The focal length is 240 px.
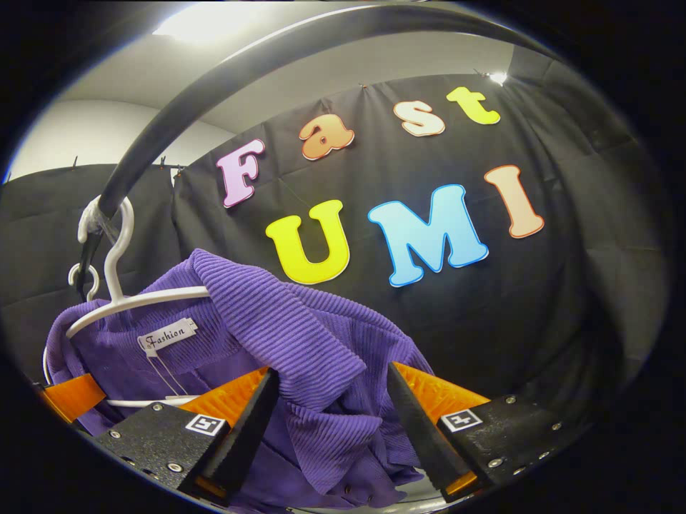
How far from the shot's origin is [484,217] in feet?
2.219

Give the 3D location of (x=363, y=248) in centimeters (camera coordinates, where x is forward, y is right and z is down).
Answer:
(77.9, 7.0, -3.5)

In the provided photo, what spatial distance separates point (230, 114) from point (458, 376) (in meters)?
3.078

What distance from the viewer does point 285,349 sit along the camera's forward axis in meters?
0.120

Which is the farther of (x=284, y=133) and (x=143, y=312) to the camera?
(x=284, y=133)

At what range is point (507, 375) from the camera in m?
0.668

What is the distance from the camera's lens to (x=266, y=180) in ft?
2.802

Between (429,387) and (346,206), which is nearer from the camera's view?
(429,387)

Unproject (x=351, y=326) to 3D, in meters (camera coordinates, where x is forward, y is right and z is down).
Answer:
(0.167, 0.007, 0.060)

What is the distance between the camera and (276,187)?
85.0 centimetres

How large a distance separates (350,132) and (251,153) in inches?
17.58

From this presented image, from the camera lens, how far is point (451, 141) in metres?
0.685

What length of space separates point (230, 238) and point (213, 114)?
80.77 inches

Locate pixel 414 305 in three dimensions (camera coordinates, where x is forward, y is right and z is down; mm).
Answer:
(747, 247, 187)

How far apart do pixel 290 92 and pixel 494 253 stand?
2.489m

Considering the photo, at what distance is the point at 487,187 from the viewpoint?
66.5cm

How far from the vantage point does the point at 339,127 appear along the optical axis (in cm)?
79.0

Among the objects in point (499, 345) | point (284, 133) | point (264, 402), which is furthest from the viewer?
point (284, 133)

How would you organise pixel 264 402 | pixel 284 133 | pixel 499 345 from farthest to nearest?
pixel 284 133 → pixel 499 345 → pixel 264 402

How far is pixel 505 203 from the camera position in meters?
0.647

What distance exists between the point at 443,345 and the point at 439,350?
0.028 m

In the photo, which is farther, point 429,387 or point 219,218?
point 219,218

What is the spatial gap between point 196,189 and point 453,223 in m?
1.130
